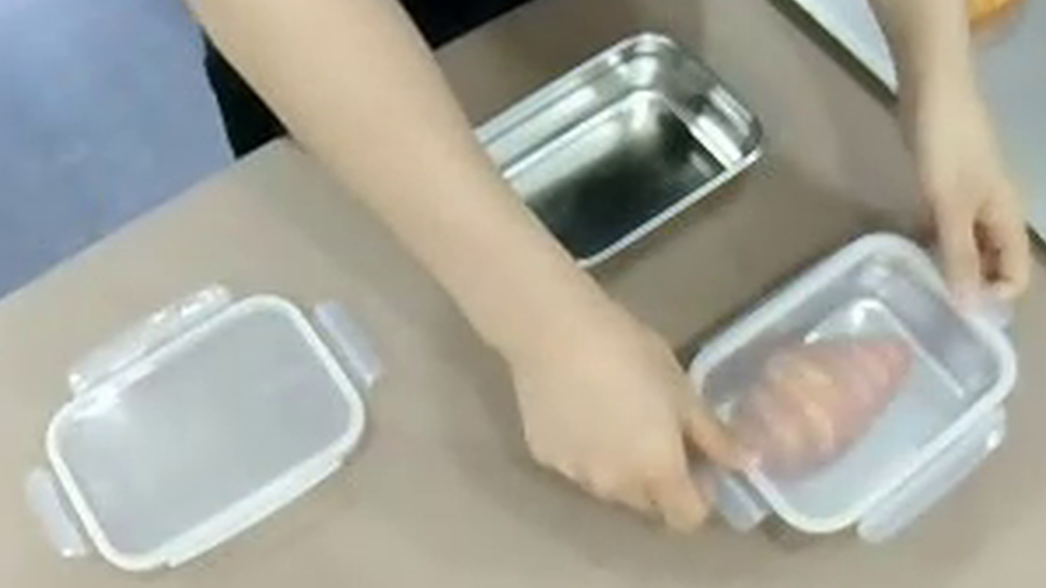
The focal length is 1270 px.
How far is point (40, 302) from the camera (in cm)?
84.5
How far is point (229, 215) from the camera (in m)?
0.867
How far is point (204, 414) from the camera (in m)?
0.792
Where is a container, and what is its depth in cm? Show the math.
Pixel: (222, 407)
Edge pixels: (40, 521), (356, 326)
Size in the image = sqrt((356 - 40)**2 + (521 - 326)**2) = 371 px
Real size ~ 23.6 cm
Depth = focal length * real size / size in the image = 1270 * 23.6 / 371 = 80.8 cm
